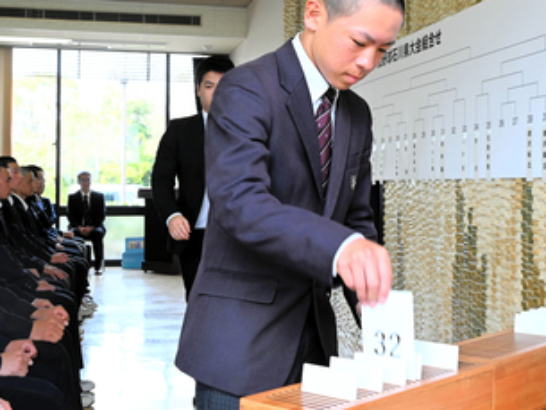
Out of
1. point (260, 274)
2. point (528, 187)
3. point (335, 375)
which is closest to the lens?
point (335, 375)

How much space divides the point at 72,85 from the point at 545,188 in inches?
385

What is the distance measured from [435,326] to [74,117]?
28.6 ft

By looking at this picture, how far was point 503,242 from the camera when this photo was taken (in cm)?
379

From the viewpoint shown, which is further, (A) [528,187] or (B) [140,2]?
(B) [140,2]

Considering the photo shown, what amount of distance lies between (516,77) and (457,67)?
65cm

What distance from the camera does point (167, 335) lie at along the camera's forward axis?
696 centimetres

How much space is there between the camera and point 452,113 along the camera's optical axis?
4.32 metres

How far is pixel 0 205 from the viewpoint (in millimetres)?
6986

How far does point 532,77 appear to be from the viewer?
3.52 metres

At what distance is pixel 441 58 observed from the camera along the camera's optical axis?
14.7ft

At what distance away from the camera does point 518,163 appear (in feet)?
11.9

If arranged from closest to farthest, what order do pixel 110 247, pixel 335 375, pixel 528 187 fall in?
1. pixel 335 375
2. pixel 528 187
3. pixel 110 247

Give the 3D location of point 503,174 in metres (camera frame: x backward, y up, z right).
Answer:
(-3.75, 0.14, 1.09)

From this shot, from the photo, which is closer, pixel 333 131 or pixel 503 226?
pixel 333 131

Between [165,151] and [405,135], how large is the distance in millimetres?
1535

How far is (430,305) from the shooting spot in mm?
4698

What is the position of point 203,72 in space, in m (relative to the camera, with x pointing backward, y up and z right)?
(-4.11, 0.68, -0.36)

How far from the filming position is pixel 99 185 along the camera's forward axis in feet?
40.6

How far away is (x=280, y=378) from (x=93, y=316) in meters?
6.70

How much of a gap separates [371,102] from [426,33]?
1.05 metres

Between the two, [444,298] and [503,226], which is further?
[444,298]

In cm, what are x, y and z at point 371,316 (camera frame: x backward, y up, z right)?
(-140, -19, 17)
